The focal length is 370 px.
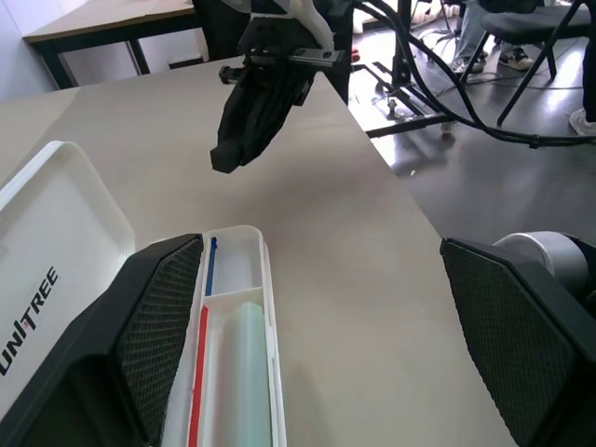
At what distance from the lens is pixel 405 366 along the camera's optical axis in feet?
0.604

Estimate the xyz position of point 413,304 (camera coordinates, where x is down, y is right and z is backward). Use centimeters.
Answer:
(4.5, 6.8, -21.4)

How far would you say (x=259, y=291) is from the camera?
0.731 ft

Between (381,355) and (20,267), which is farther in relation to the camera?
(381,355)

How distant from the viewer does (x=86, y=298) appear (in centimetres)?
17.2

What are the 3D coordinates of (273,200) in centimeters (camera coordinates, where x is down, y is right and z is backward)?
(-2.1, -2.0, -31.1)

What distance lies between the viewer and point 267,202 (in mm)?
309

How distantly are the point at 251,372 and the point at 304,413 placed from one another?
3.4cm

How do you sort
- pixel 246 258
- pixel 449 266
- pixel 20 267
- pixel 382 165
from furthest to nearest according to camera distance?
pixel 382 165
pixel 246 258
pixel 20 267
pixel 449 266

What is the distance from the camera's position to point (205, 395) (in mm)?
182

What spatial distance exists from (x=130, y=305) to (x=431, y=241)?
0.226 m

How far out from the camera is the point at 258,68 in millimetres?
264

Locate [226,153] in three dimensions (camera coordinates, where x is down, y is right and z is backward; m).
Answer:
(-0.049, -0.048, -0.251)

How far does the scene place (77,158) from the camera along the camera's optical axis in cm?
17.8

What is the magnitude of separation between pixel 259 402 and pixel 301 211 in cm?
15.4

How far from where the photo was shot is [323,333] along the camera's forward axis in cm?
20.4

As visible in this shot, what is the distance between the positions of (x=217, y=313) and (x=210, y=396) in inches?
2.05

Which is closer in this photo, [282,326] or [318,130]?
[282,326]

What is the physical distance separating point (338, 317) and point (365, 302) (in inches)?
0.77

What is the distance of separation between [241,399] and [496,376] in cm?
13.2

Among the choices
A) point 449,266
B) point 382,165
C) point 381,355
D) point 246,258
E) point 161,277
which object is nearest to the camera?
point 161,277

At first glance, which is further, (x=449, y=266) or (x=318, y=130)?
(x=318, y=130)

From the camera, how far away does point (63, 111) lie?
612 millimetres
